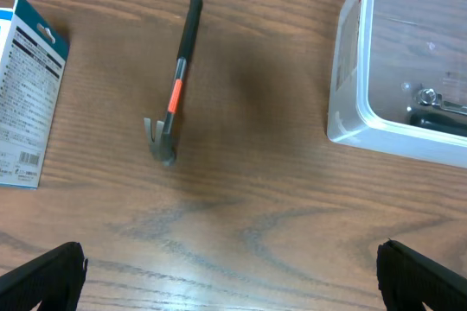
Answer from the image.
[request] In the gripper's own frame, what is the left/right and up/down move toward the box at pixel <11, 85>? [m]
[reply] It's 0.178 meters to the left and 0.026 meters up in the gripper's frame.
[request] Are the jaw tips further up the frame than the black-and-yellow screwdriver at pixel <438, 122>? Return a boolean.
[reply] False.
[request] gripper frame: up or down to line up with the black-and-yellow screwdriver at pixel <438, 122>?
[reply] The gripper should go down.
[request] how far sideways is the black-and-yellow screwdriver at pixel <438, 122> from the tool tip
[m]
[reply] Should be 0.216 meters to the right.
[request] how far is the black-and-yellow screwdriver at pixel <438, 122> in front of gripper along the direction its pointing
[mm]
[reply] Close to 216 millimeters.
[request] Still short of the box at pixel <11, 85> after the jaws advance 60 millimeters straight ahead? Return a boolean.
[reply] true
